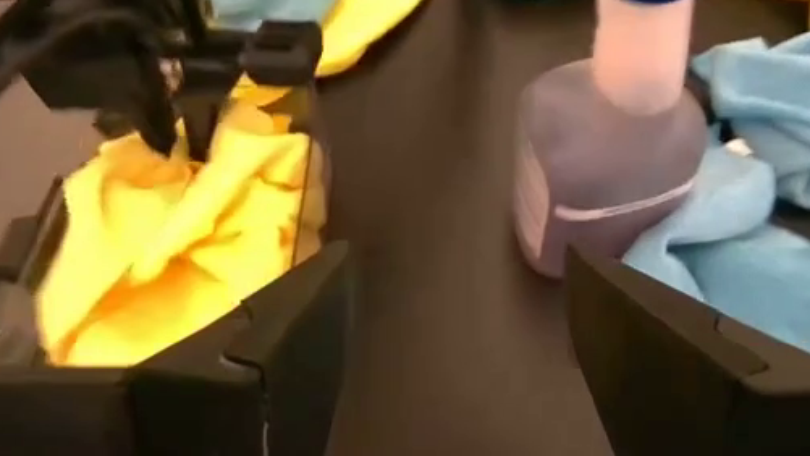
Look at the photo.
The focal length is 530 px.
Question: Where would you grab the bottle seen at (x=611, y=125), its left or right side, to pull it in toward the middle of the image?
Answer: Left.

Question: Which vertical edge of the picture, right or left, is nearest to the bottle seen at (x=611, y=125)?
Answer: Right.

